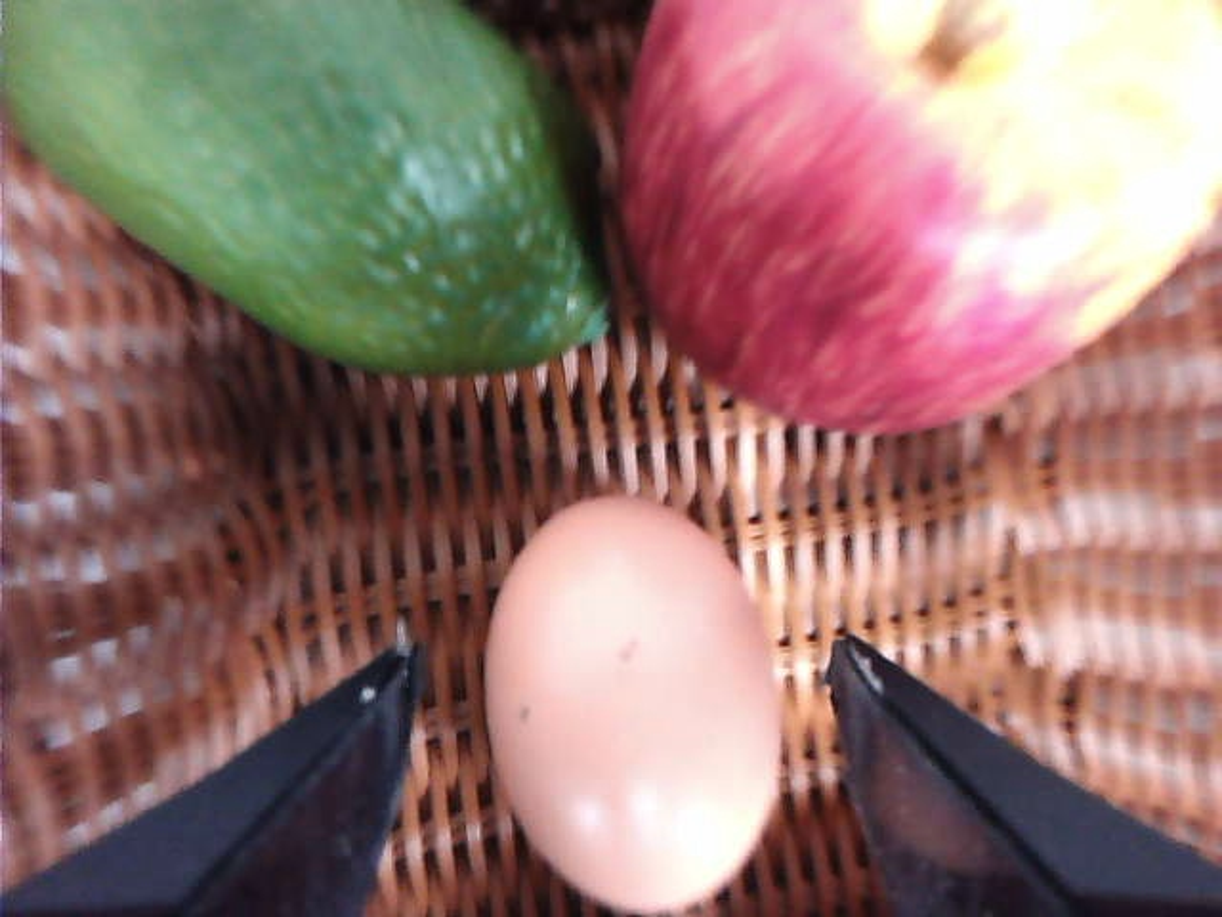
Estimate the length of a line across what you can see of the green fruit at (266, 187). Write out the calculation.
Physical span ~ 6.2 cm
Opposite edges: (73, 187), (592, 187)
Span in the image = 592 - 73 = 519 px
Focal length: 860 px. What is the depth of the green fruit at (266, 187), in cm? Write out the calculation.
Depth = focal length * physical span / span in the image = 860 * 6.2 / 519 = 10.3 cm
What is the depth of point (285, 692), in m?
0.146
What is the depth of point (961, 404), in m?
0.105
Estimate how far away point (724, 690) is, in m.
0.118
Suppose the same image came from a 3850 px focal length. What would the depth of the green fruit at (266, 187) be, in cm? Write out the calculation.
Depth = focal length * physical span / span in the image = 3850 * 6.2 / 519 = 46.0 cm
